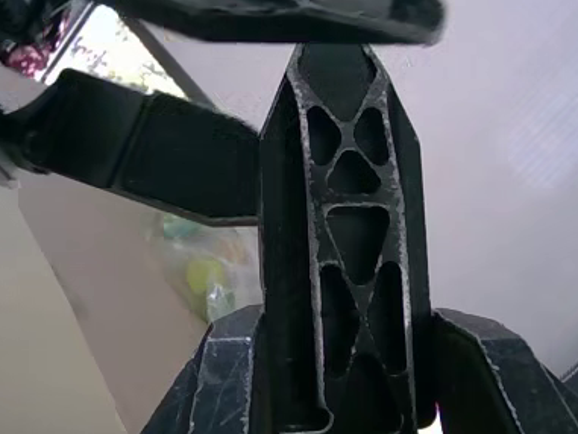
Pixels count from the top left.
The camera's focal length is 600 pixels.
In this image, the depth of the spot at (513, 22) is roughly 79.1 cm.
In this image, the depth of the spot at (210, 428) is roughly 6.5 cm.
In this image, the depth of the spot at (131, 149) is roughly 14.8 cm.
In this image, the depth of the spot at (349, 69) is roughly 10.3 cm.
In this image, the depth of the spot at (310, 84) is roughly 10.1 cm.
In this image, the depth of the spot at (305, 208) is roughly 9.6 cm.
